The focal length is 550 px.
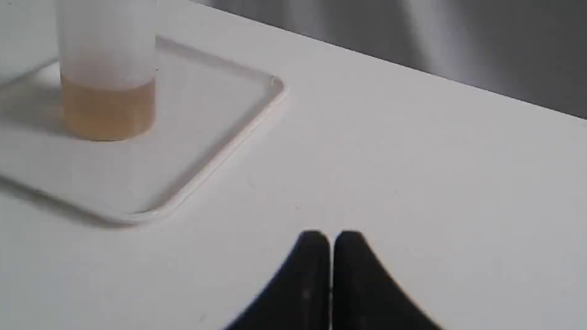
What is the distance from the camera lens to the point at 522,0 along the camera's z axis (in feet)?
3.353

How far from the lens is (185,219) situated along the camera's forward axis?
0.388 meters

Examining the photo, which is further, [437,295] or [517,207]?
[517,207]

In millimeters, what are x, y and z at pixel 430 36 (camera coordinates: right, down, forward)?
(282, -266, 1118)

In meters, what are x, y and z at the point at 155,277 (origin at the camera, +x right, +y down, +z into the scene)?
(-0.083, 0.068, 0.342)

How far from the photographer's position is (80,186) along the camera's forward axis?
15.43 inches

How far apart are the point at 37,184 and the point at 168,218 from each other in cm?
9.0

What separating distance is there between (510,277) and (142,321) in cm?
26.0

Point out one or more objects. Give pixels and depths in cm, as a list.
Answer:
- tray (196, 149): 45.6 cm

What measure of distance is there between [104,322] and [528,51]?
0.986 meters

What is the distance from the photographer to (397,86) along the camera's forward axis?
0.627 meters

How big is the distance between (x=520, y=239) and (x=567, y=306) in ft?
0.223

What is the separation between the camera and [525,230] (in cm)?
45.0

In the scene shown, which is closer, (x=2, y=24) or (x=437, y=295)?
(x=437, y=295)

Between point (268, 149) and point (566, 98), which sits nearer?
point (268, 149)

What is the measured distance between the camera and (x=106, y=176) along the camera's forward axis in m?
0.407

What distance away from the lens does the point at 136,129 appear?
45.1 cm

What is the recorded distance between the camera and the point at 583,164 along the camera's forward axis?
0.553 metres
